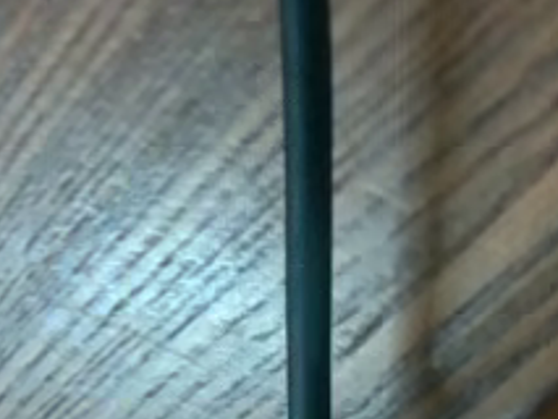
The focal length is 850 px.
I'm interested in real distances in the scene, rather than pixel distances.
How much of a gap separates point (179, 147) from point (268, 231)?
1.3 cm

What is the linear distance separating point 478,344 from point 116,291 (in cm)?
4.5

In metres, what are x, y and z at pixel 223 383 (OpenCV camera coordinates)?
(-0.006, 0.021, 0.100)

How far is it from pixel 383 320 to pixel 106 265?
36 millimetres

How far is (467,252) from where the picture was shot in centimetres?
8.1

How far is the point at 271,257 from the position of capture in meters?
0.092

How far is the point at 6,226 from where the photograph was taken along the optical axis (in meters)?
0.110

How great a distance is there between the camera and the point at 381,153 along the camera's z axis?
0.273 ft

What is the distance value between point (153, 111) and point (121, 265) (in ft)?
0.065

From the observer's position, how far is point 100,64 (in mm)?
96

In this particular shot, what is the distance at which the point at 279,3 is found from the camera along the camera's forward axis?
8.4 centimetres

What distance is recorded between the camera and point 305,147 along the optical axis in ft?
0.276

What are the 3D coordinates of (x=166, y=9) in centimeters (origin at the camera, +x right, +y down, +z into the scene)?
(-1.1, -2.0, 9.0)

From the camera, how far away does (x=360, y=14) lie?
0.080m

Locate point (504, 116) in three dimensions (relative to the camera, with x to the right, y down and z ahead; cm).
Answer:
(2.1, -0.8, 7.6)

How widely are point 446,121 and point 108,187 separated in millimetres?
41

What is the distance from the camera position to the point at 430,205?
0.269 ft

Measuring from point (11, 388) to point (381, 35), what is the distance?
0.072m
